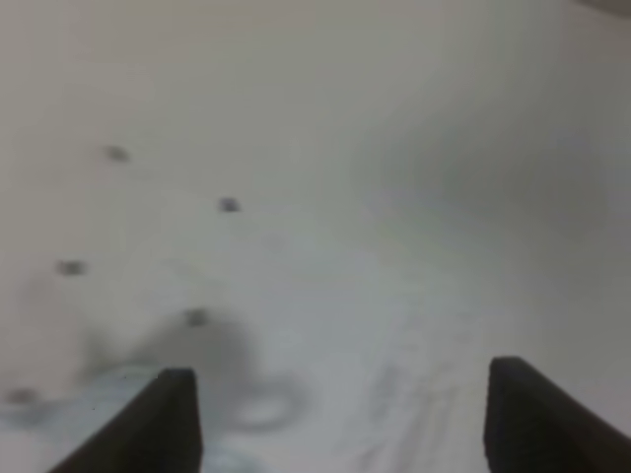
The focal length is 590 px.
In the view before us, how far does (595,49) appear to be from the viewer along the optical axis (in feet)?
1.33

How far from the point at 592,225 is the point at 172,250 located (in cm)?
26.3

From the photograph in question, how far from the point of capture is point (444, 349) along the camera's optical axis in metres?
0.36

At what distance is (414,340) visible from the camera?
1.173ft

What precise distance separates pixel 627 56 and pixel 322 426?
31.8cm

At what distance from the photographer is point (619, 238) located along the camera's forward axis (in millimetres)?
382

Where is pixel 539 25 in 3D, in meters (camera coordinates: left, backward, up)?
(-0.153, -0.406, 0.146)

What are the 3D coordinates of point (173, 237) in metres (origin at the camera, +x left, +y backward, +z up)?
(0.084, -0.355, 0.002)

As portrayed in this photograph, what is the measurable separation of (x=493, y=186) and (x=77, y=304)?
262mm

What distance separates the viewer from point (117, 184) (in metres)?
0.36

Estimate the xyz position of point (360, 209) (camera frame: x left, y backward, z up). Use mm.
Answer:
(-29, -370, 20)

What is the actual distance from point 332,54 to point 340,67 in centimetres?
1.0

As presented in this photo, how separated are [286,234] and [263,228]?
1.4cm

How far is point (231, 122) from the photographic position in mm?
372

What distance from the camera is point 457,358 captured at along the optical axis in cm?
35.8

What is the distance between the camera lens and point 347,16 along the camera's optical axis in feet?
1.29

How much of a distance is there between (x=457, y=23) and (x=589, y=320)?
0.690 ft

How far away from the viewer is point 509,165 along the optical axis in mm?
385
